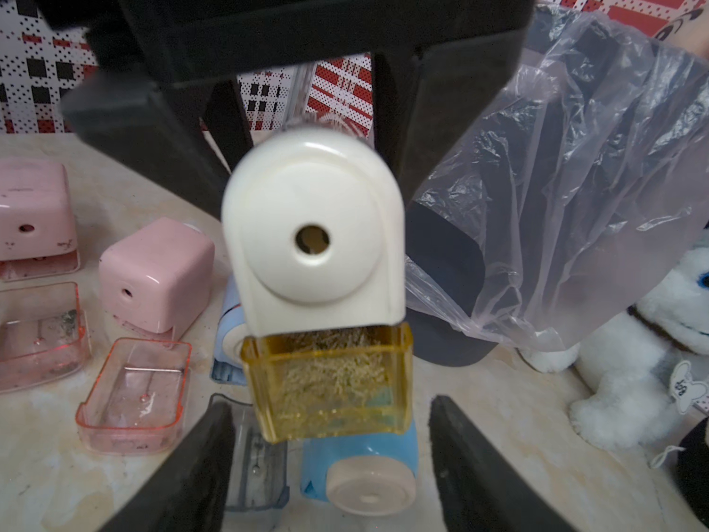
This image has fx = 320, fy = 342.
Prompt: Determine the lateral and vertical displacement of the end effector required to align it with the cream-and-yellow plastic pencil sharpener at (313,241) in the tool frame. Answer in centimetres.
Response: left: 0.4 cm / up: 5.4 cm

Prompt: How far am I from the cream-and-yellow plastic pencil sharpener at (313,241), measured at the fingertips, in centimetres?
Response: 5.4 cm

